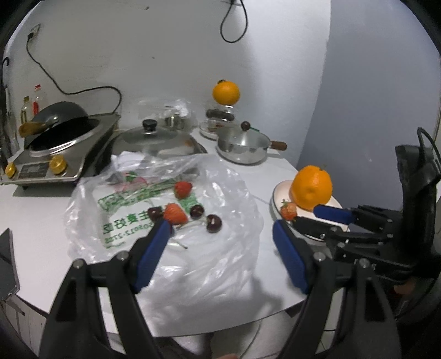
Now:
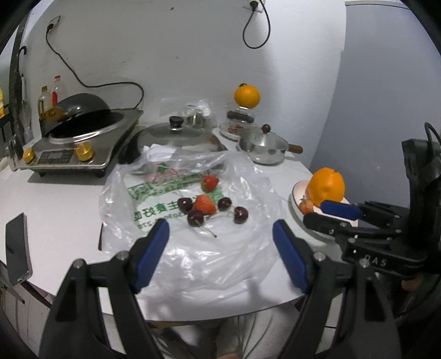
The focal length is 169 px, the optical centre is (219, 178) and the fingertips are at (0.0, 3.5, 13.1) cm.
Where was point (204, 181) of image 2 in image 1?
[175, 187]
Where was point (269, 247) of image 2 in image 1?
[244, 258]
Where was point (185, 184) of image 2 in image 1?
[157, 192]
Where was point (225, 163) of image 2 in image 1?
[198, 167]
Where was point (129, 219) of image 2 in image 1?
[94, 234]
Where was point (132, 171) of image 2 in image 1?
[101, 183]
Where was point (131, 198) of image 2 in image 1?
[101, 211]
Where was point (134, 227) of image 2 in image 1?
[98, 244]
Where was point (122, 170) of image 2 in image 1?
[88, 183]
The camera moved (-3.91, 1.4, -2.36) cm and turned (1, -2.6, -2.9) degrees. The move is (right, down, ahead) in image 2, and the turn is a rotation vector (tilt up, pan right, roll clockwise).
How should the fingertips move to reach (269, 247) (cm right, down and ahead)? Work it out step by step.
Match in image 1: (244, 258)
Lens distortion: too large to triangulate
Estimated depth ≈ 25.3 cm
Right of the camera ≈ 8.2 cm
Down from the camera ≈ 11.2 cm
From the fingertips = (right, down, depth) − fingertips = (8.2, 11.2, 25.3) − (0.0, 3.5, 13.1) = (8.2, 7.7, 12.2) cm
If I closed now, would that point be between the fingertips? no
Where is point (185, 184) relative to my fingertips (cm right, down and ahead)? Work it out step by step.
Match in image 1: (157, 192)
Lens distortion: too large to triangulate
Estimated depth ≈ 35.4 cm
Right of the camera ≈ -7.3 cm
Down from the camera ≈ 1.3 cm
From the fingertips = (right, down, depth) − fingertips = (-7.3, 1.3, 35.4) − (0.0, 3.5, 13.1) = (-7.3, -2.2, 22.3) cm
If I closed now, would that point be between the fingertips? no
